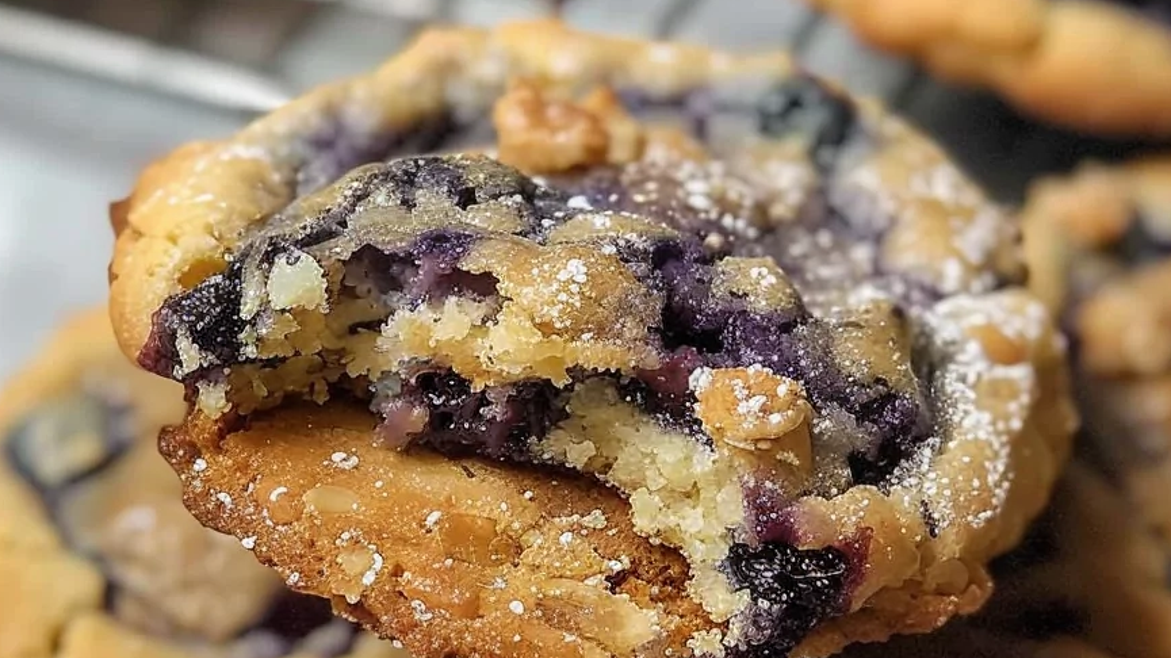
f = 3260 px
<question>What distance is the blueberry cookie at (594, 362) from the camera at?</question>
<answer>about 0.253 meters</answer>
